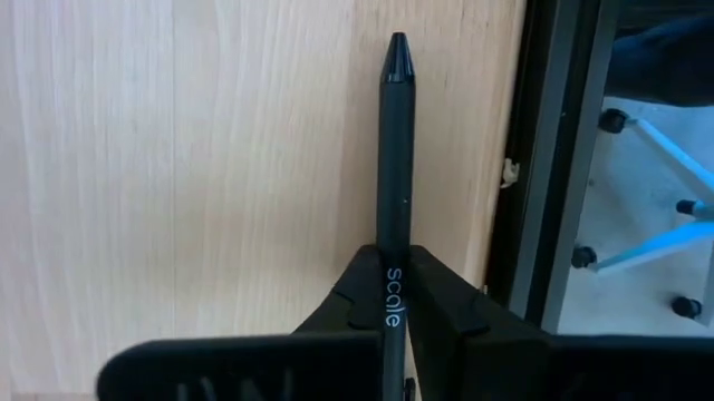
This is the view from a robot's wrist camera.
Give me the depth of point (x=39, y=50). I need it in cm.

9 cm or so.

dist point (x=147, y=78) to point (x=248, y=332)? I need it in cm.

Just about 7 cm.

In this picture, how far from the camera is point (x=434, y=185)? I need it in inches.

Its depth is about 4 in.

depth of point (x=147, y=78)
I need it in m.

Point (x=147, y=78) sits about 0.09 m away.

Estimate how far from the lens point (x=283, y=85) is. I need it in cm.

Its depth is about 9 cm.

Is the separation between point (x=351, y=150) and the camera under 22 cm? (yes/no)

yes

